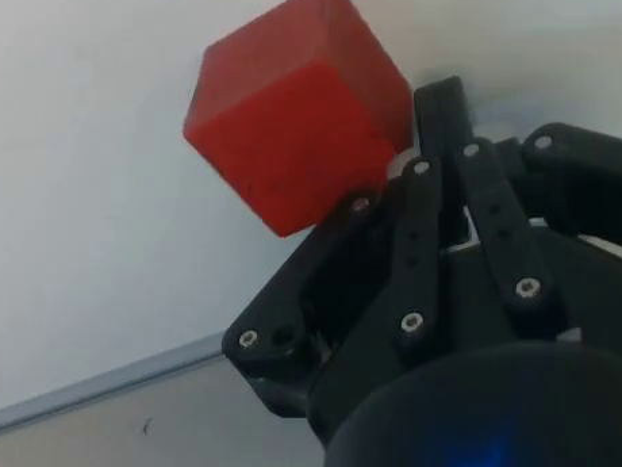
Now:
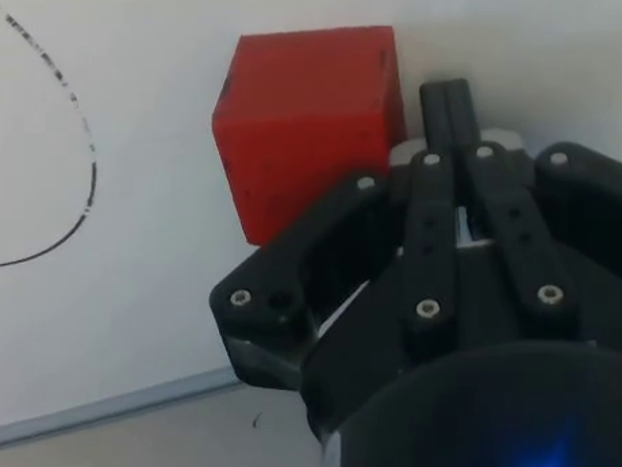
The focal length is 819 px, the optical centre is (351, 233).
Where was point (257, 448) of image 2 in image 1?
[152, 454]
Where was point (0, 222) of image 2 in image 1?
out of view
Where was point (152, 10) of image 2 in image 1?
out of view
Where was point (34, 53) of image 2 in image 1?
out of view
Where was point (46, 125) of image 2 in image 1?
out of view
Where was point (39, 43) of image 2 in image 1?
out of view
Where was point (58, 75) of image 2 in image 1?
out of view
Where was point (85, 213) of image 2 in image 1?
out of view
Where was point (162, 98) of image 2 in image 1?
out of view
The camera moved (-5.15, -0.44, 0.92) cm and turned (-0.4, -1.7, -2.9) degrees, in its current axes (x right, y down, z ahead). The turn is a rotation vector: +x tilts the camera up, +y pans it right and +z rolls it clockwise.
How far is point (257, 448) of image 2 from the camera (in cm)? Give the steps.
Same point in image 1: (152, 454)
Lens distortion: small
Corrected for the turn = (152, 454) rotated by (0.4, 1.7, 2.9) degrees = (167, 437)
Parallax in x = 167 − 257 = -90 px
Pixels from centre = 167 − 351 = -184 px
Depth = (focal length × move right − pixels from centre × move ahead) / parallax = (819 × (-5.15) − (-184) × 0.92) / (-90) = (-4217.85 − (-169.28)) / (-90) = -4048.57 / (-90) = 45.0 cm
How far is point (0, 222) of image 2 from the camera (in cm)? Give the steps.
Same point in image 1: out of view, so can't triangulate
Depth by eye ≈ 33.9 cm
